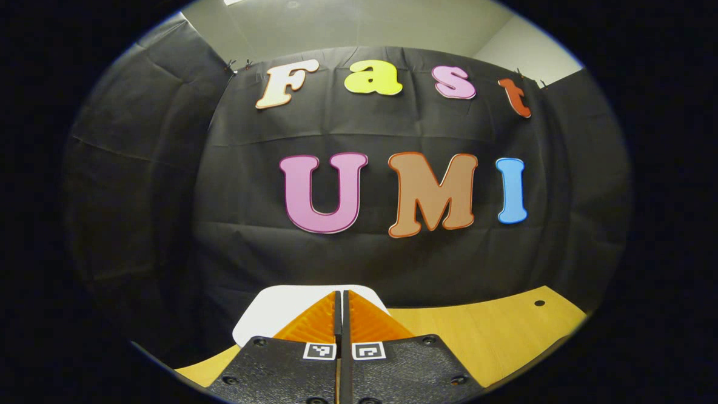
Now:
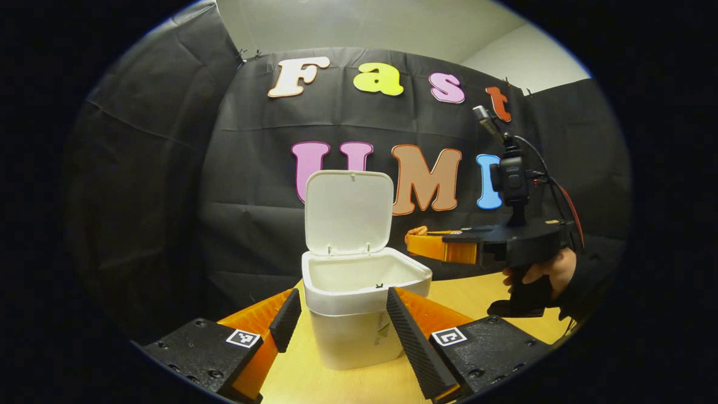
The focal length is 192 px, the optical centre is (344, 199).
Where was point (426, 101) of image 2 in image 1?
[431, 98]
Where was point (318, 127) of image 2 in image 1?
[307, 138]
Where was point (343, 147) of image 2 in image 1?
[334, 160]
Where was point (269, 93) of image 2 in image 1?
[257, 104]
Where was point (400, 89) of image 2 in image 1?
[398, 87]
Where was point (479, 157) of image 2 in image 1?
[499, 162]
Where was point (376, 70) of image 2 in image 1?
[369, 68]
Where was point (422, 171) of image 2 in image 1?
[429, 184]
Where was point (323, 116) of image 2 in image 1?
[312, 125]
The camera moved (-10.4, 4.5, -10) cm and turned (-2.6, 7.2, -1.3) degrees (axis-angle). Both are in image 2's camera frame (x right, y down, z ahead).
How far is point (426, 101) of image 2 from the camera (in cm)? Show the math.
In image 1: (431, 98)
Lens distortion: too large to triangulate
Depth ≈ 69.3 cm
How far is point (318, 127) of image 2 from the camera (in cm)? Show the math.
In image 1: (307, 138)
Lens distortion: too large to triangulate
Depth ≈ 71.0 cm
